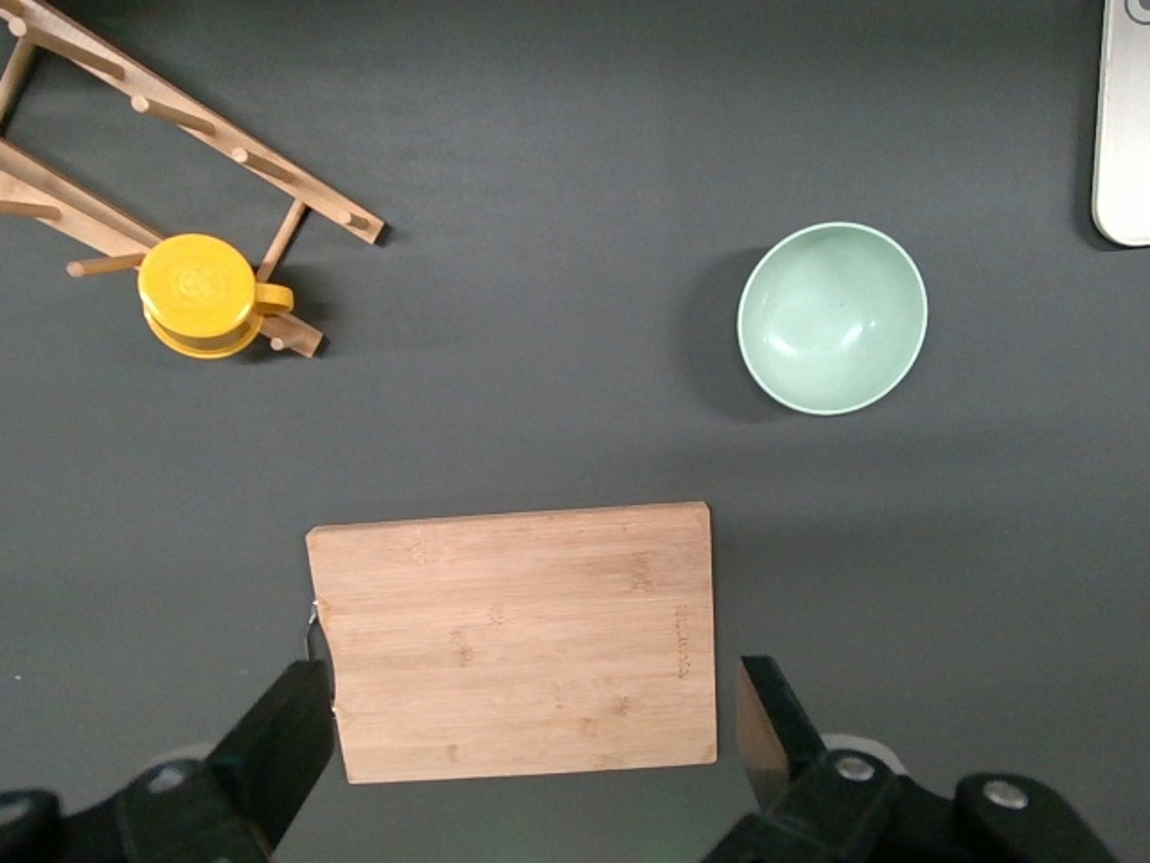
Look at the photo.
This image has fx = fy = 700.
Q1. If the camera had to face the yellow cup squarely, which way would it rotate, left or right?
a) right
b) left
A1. b) left

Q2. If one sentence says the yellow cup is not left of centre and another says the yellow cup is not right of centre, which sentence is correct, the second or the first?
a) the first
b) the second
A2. b) the second

